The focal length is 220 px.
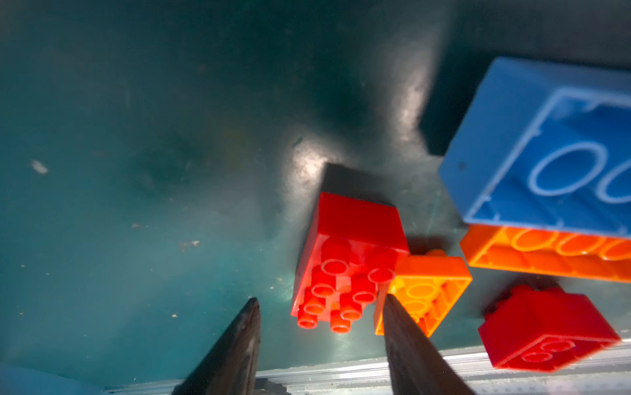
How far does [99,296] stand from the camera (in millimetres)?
157

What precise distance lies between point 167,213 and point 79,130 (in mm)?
40

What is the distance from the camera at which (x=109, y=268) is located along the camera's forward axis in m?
0.133

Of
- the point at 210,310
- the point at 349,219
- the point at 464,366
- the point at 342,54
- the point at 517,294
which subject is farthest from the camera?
the point at 464,366

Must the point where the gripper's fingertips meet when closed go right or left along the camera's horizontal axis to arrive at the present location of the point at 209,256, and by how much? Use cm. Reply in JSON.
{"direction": "left", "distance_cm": 5.7}

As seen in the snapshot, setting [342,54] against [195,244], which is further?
[195,244]

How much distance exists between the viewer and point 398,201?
0.288ft

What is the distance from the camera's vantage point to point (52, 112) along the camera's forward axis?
7.3 centimetres

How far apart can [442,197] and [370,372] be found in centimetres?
22.4

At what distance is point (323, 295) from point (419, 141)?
63 mm

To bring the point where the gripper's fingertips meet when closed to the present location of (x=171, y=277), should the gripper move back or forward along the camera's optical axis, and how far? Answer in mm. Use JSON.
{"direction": "forward", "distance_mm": 41}

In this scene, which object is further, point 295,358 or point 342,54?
point 295,358

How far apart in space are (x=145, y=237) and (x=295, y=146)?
0.094m

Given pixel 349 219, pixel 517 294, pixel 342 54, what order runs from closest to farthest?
pixel 342 54 → pixel 349 219 → pixel 517 294

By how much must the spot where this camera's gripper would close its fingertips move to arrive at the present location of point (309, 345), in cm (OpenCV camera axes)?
(-0.4, 7.7, 10.0)

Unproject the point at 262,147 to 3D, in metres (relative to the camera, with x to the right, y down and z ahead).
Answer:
(-0.018, -0.014, 0.077)

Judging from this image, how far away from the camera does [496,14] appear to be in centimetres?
5.1

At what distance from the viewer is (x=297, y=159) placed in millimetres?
79

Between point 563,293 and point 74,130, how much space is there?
0.216 metres

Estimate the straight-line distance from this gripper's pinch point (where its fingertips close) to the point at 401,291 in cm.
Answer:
3.9

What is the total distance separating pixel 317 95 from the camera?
0.065 m

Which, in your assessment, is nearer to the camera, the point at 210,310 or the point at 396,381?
the point at 396,381

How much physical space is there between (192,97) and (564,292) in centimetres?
17.9

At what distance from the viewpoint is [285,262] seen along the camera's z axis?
0.388 feet

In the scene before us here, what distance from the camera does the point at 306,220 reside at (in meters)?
0.098

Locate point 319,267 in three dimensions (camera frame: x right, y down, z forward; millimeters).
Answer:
(2, 27, 83)

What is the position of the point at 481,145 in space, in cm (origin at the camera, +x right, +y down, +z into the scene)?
(4.0, -1.0, 5.3)
